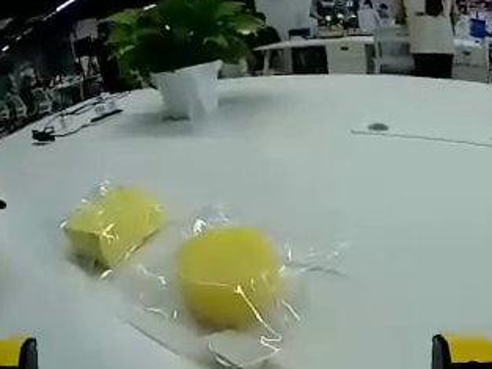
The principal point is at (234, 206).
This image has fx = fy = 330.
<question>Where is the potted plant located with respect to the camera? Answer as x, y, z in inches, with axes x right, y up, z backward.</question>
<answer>[-5.6, 13.5, -27.0]</answer>
